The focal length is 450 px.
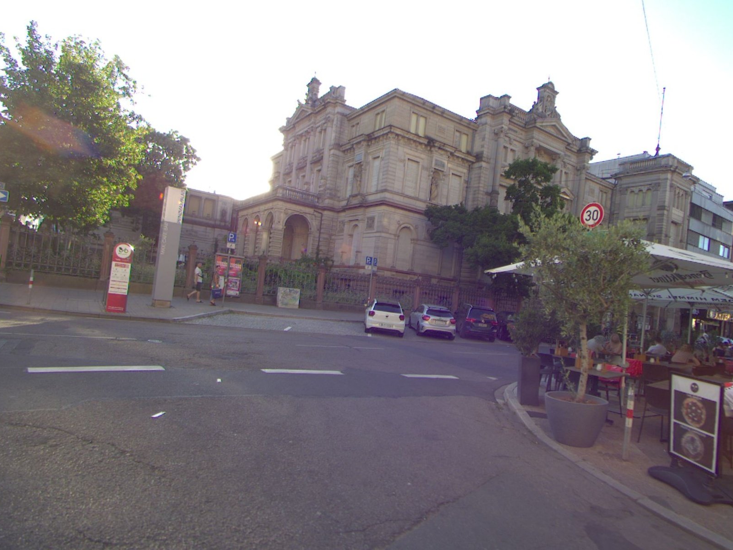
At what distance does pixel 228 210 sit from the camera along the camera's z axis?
69953 mm

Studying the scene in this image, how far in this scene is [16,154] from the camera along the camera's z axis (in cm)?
1804

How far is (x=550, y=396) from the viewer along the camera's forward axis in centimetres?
874

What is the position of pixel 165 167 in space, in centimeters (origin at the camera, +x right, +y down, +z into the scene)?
(-2584, -1332, 6056)

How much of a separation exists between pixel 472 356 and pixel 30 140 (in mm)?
18755

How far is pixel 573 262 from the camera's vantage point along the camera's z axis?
522cm

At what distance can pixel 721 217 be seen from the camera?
5278 cm

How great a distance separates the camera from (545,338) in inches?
376

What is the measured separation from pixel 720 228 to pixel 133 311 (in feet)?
208

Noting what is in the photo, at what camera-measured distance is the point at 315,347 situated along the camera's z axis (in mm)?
12447

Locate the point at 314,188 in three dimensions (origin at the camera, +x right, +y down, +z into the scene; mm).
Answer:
(-4792, -7859, 43416)

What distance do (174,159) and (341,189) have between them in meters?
29.2

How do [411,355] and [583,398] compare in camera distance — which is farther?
[411,355]

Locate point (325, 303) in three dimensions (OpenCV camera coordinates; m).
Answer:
(-2.28, 1.55, 25.99)

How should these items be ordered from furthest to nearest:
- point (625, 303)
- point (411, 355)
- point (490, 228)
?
point (490, 228) → point (411, 355) → point (625, 303)

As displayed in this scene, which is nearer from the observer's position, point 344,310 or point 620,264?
point 620,264

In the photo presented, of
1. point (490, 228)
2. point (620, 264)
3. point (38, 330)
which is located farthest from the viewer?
point (490, 228)

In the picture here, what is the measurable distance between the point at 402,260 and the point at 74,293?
2230cm

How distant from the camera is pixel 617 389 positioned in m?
7.29

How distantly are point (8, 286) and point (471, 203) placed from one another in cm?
3132

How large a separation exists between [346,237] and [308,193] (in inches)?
306

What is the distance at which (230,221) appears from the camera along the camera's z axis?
70455 millimetres

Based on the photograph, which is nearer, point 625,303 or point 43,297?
point 625,303
